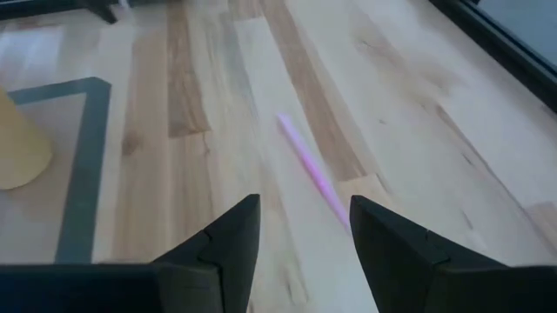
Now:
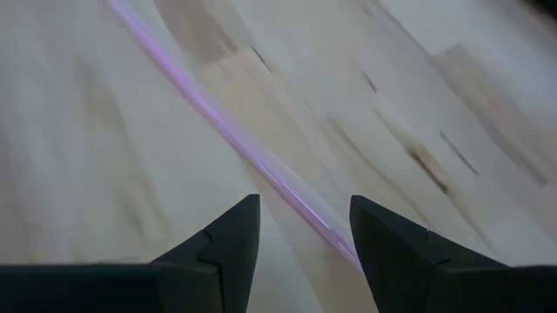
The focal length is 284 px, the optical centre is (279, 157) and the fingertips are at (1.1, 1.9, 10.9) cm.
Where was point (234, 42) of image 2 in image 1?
[365, 170]
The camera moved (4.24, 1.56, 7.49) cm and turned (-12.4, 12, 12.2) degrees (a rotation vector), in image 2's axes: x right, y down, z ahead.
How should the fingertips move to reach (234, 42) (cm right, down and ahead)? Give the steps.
In image 1: (365, 170)
Lens distortion: small
With the camera's turn undone = (365, 170) rotated by (12.4, -12, -12.2) degrees = (299, 97)
Parallax in x = 299 − 234 = 65 px
Pixels from centre = 299 − 279 = 20 px
Depth = (focal length × move right − pixels from centre × move ahead) ÷ parallax = (284 × 4.24 − 20 × 7.49) ÷ 65 = (1204.16 − 149.8) ÷ 65 = 1054.36 ÷ 65 = 16.2 cm
Right of the camera = (x − centre x) × depth ÷ focal length = (234 − 279) × 16.2 ÷ 284 = -2.6 cm
Down from the camera = (y − centre y) × depth ÷ focal length = (42 − 157) × 16.2 ÷ 284 = -6.6 cm
Offset = (right, down, depth) − fingertips = (-2.6, -6.6, 16.2) − (1.1, 1.9, 10.9) = (-3.7, -8.5, 5.3) cm
Is that point where the fingertips would close? no
